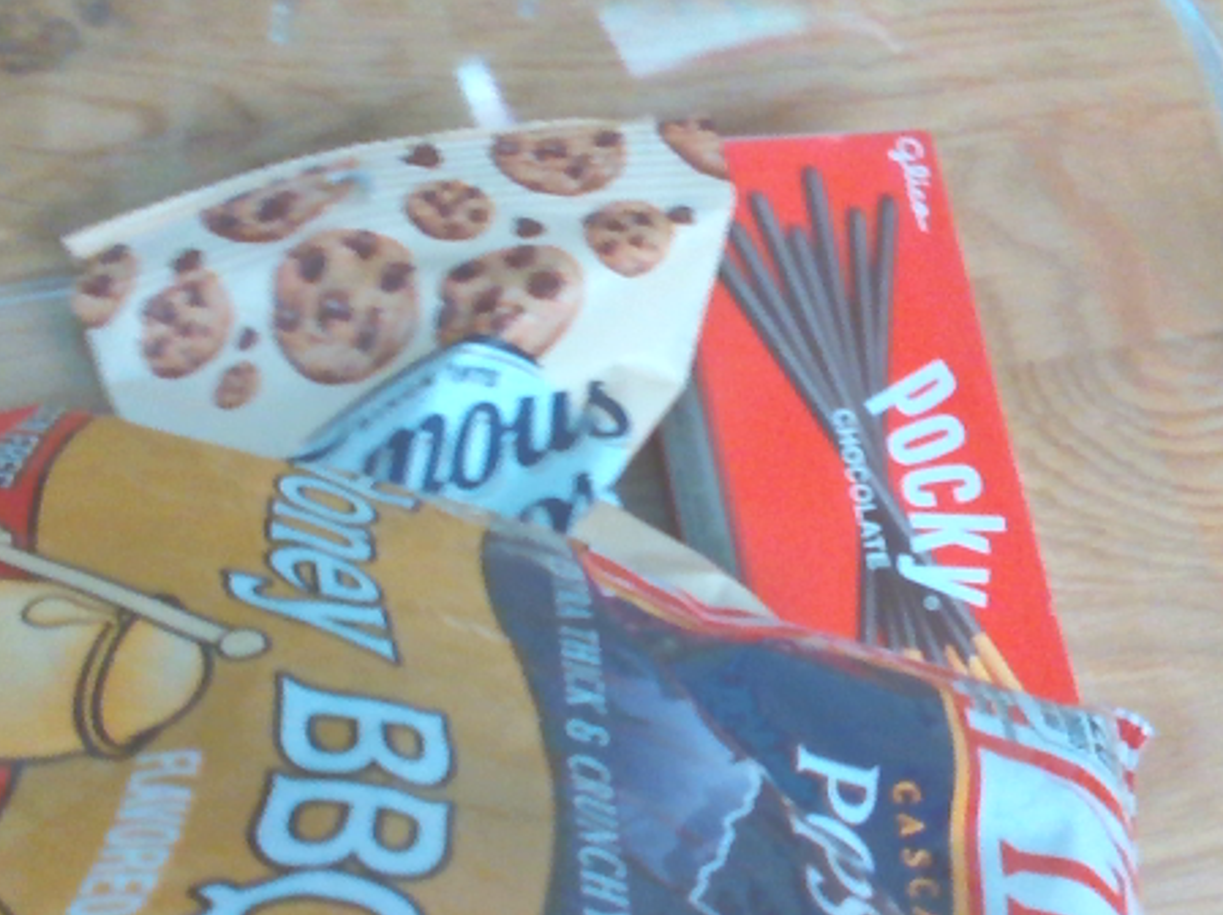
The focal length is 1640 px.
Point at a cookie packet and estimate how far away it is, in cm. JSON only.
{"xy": [358, 262], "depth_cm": 30.6}
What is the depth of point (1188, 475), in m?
0.375
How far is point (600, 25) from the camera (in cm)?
36.8
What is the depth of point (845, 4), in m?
0.387
